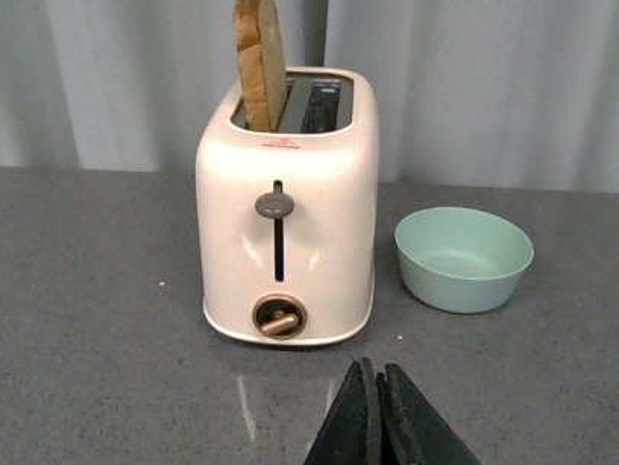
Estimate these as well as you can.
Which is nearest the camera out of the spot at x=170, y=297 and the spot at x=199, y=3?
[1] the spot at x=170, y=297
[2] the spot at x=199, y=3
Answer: [1] the spot at x=170, y=297
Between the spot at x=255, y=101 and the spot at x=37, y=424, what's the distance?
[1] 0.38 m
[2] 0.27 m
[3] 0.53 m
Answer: [2] 0.27 m
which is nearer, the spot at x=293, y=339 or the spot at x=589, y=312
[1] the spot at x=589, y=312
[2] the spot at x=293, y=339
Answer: [2] the spot at x=293, y=339
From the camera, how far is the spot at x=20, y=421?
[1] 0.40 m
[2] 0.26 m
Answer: [1] 0.40 m
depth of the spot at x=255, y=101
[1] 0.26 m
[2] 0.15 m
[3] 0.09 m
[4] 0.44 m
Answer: [4] 0.44 m
